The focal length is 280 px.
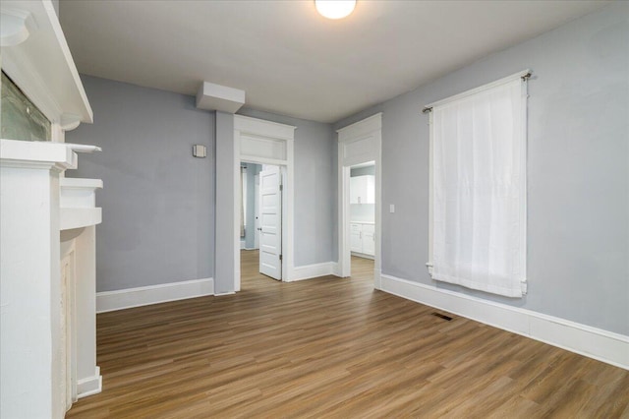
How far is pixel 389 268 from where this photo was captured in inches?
165

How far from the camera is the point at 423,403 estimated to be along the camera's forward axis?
69.4 inches

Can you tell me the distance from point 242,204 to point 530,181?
25.8 feet

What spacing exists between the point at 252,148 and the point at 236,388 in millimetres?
3504

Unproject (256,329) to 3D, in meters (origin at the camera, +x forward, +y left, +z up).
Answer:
(2.90, 0.60, -1.23)

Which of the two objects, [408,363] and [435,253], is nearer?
[408,363]

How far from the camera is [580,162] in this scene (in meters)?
2.40

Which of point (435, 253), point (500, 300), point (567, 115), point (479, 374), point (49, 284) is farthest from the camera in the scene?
point (435, 253)

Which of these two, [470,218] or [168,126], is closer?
[470,218]

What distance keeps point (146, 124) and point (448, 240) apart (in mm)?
4090

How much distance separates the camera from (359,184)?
25.4ft

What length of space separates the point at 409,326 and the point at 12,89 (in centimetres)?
348

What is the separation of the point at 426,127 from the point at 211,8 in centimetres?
273

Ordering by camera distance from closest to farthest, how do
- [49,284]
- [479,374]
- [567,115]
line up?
[49,284] < [479,374] < [567,115]

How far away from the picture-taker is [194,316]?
3.24 meters

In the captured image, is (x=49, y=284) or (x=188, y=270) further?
(x=188, y=270)

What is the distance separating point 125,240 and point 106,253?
24cm

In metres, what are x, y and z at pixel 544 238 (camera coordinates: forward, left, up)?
(2.61, -2.13, -0.27)

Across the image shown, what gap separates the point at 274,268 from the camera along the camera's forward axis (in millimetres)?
5043

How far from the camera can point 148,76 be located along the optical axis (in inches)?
134

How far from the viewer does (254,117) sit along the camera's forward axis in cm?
451

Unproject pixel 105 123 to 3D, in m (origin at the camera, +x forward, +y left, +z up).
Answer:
(3.44, 2.54, 1.05)

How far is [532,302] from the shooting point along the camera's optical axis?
2.69 metres
